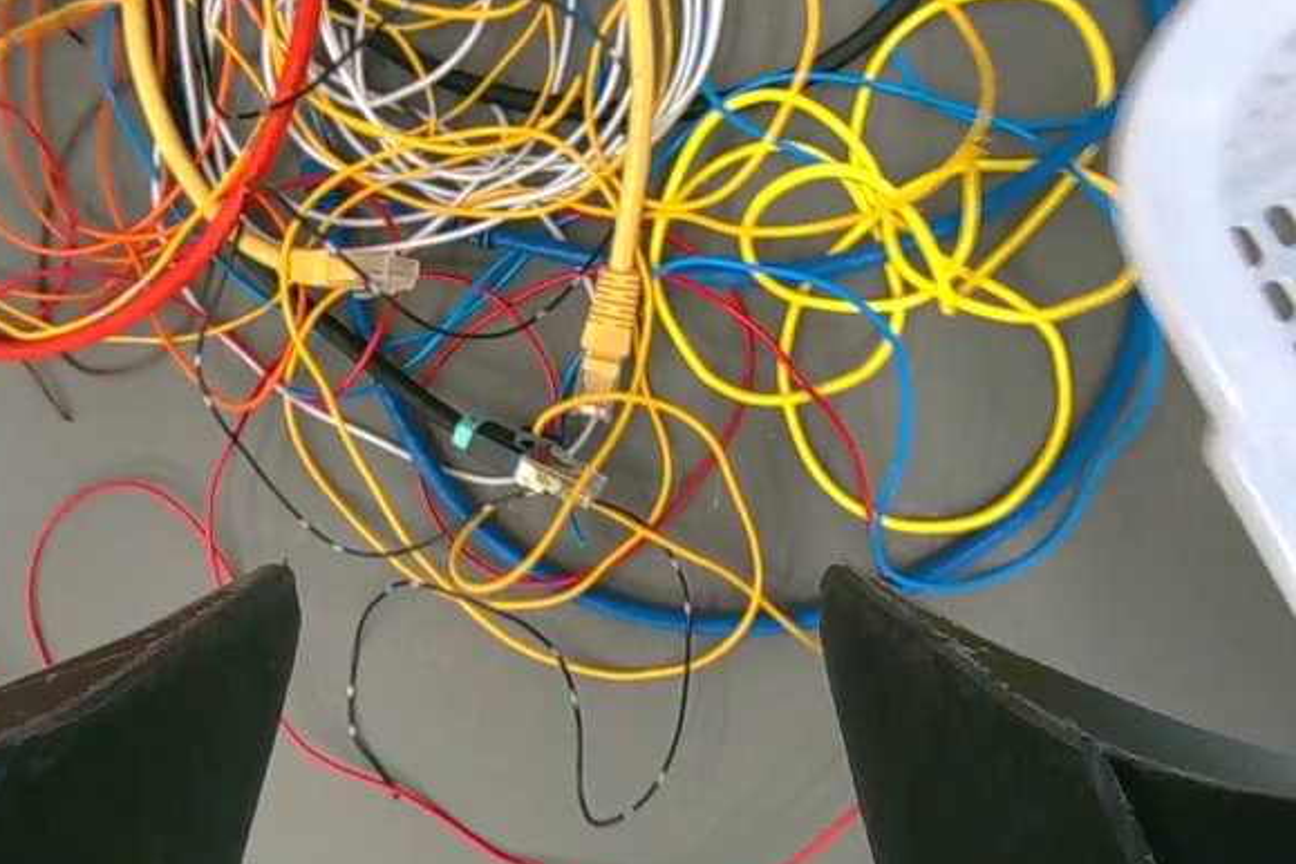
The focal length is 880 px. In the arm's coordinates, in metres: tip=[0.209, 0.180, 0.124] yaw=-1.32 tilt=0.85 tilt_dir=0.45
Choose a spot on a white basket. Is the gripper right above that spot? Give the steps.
White basket: at (1209, 117)
Going straight down, the gripper lands at: (641, 520)
Gap right in the image ≈ 0.097 m
Gap up in the image ≈ 0.073 m
Image right, in the arm's axes = (cos(yaw), sin(yaw)) = (cos(-1.32), sin(-1.32)) = (0.248, -0.969)
Image up, in the arm's axes = (-sin(yaw), cos(yaw)) = (0.969, 0.248)
Move = gap right × image right + gap up × image up = 0.097 × (0.248, -0.969) + 0.073 × (0.969, 0.248) = (0.095, -0.076) m
Goal = tip + move = (0.209, 0.180) + (0.095, -0.076) = (0.304, 0.104) m
Distance to move = √(0.095² + (-0.076)²) = 0.122 m
Lined up (within 0.02 m)? 0.122 ≥ 0.02, so no
